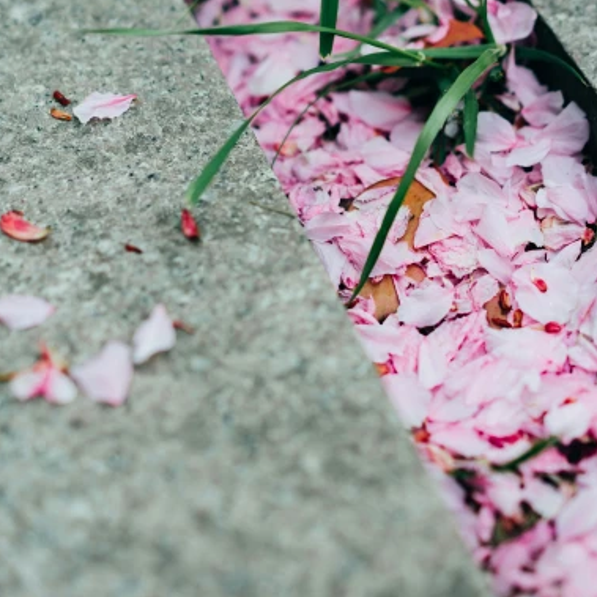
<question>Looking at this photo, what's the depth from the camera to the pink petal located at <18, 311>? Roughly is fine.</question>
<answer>0.27 m</answer>
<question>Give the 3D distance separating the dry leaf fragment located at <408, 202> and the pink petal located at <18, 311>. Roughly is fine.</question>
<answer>0.10 m</answer>
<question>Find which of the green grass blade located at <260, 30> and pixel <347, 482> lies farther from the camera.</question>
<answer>the green grass blade located at <260, 30></answer>
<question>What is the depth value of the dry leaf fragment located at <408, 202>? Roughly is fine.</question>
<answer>0.33 m</answer>
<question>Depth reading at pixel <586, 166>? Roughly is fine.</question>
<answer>0.33 m</answer>
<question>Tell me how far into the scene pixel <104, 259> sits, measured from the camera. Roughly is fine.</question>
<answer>0.28 m</answer>
